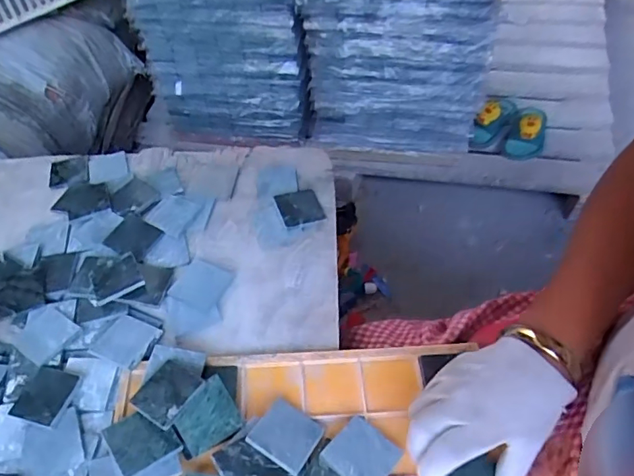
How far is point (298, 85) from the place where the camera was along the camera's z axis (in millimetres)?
1204

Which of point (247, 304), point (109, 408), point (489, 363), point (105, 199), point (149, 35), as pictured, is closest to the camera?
point (489, 363)

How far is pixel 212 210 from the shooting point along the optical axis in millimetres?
575

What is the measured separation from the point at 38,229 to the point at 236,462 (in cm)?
37.9

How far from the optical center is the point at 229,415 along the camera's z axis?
0.411 m

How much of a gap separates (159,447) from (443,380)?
0.229 meters

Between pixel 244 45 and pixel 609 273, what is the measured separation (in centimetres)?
93.5

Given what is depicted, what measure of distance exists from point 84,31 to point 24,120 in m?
0.310

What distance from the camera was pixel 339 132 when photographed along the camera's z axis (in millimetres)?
1271

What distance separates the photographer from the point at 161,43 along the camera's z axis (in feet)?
3.570

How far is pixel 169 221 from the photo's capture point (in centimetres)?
55.7

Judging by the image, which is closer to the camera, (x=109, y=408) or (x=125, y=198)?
(x=109, y=408)

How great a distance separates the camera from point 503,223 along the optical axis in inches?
46.85

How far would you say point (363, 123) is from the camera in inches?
49.23

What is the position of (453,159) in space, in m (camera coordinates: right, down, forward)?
(0.324, -0.185, 1.245)

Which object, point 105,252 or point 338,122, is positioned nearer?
point 105,252

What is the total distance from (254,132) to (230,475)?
3.354 feet

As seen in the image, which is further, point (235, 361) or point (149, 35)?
point (149, 35)

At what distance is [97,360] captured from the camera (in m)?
0.449

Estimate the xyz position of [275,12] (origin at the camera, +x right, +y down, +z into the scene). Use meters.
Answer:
(-0.090, -0.472, 1.087)

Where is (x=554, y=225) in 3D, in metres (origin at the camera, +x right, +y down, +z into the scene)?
(0.533, -0.025, 1.172)

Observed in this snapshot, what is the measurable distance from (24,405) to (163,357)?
0.411 feet

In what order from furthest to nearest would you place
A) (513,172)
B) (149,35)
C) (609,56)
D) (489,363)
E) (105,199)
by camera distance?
(609,56) → (513,172) → (149,35) → (105,199) → (489,363)
